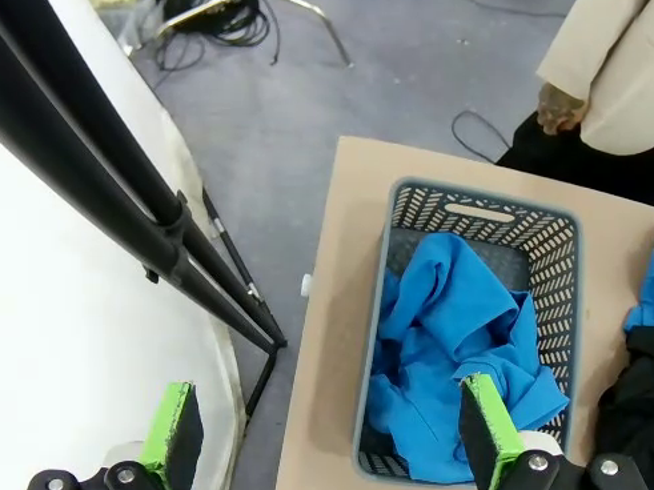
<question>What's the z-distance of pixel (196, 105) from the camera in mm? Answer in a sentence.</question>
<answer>The camera is separated from pixel (196, 105) by 1625 mm.</answer>
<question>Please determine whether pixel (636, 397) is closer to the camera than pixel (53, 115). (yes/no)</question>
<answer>no</answer>
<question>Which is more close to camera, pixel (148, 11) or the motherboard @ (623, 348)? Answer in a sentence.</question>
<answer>I can't tell, because I don't see any motherboard.</answer>
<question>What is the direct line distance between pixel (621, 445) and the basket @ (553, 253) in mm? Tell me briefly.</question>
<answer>Straight-line distance, pixel (621, 445) to the basket @ (553, 253): 257 mm.</answer>
